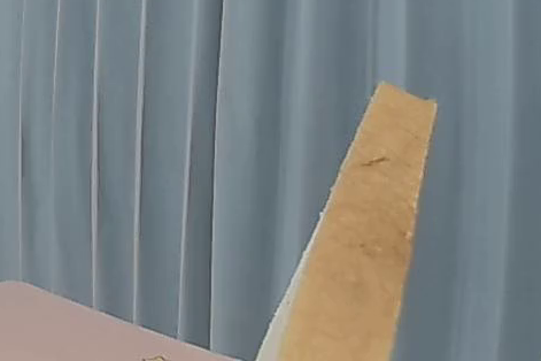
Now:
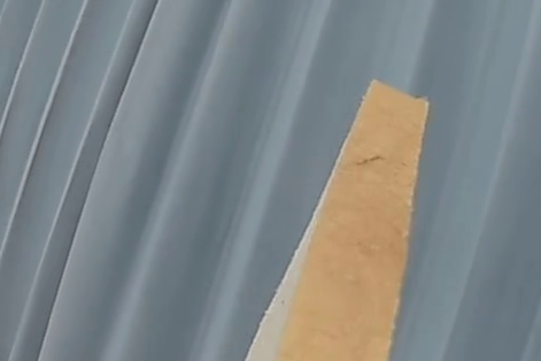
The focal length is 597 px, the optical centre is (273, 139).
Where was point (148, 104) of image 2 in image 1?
[247, 68]
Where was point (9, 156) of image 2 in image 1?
[114, 163]
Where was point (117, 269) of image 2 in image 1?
[264, 236]
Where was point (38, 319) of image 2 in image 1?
[196, 308]
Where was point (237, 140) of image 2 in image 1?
[349, 77]
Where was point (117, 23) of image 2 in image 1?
[187, 2]
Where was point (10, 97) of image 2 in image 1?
[95, 106]
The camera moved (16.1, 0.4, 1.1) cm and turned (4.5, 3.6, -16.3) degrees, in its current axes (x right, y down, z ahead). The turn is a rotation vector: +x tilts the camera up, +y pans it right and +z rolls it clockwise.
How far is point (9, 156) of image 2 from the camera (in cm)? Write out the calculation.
In image 1: (114, 163)
Lens distortion: too large to triangulate
Estimated depth ≈ 148.3 cm
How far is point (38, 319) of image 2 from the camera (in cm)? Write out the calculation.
In image 1: (196, 308)
Lens distortion: too large to triangulate
Estimated depth ≈ 128.9 cm
